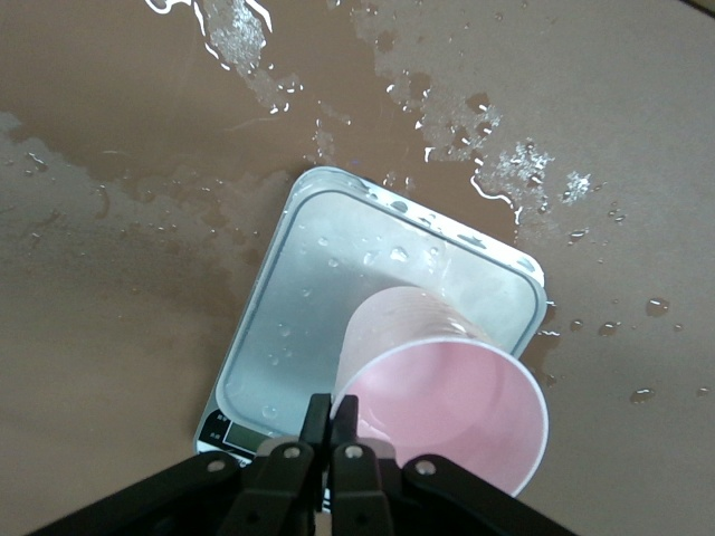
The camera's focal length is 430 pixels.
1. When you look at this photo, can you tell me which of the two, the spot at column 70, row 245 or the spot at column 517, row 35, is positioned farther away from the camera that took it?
spot at column 70, row 245
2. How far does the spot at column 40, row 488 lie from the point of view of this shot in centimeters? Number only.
30.0
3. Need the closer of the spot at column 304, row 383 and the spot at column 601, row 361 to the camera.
spot at column 304, row 383
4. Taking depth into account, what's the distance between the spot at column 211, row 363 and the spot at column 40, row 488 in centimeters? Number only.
16.2
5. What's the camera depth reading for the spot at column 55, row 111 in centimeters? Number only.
23.2
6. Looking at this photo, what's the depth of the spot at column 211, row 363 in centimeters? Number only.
27.2
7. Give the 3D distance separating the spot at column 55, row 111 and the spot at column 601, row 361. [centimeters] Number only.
35.0
